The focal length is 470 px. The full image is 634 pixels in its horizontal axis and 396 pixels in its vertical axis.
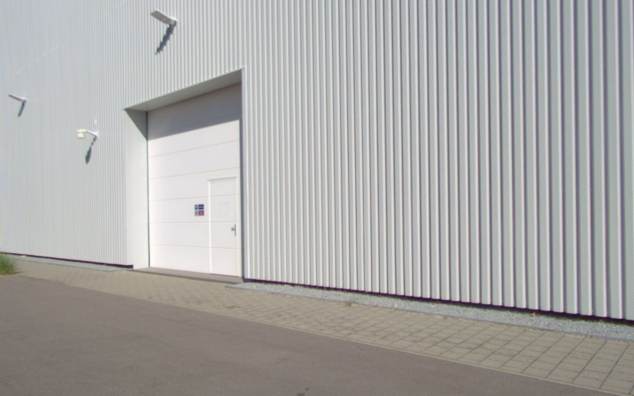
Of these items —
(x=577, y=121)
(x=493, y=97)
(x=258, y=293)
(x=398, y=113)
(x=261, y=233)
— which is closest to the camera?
(x=577, y=121)

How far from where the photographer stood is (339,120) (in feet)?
26.5

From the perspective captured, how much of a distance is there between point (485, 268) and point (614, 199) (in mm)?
1733

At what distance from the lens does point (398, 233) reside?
7244mm

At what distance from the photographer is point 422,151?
23.2 feet

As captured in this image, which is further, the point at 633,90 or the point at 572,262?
the point at 572,262

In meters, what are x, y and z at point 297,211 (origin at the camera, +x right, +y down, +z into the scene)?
(-0.36, 0.25, 8.68)

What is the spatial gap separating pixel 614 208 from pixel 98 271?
1220cm

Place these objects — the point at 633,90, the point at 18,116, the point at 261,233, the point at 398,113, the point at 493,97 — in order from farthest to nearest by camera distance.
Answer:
the point at 18,116 > the point at 261,233 > the point at 398,113 > the point at 493,97 > the point at 633,90

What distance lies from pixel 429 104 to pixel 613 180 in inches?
102

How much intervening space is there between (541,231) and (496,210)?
1.97ft

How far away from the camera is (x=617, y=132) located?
5.43 metres

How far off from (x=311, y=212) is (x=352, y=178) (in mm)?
1113

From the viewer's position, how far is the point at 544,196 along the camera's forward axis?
234 inches

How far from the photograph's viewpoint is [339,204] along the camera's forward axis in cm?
803

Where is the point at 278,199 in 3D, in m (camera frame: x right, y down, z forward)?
(-0.73, 0.03, 8.98)

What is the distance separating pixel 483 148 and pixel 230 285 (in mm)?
5821

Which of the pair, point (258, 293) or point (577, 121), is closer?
point (577, 121)

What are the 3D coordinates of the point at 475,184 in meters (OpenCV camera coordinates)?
(2.17, -0.17, 6.50)

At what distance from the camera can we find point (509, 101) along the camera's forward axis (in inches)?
245

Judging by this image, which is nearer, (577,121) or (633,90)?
(633,90)

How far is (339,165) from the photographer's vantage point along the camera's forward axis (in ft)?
26.4

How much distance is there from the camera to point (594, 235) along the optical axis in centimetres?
556
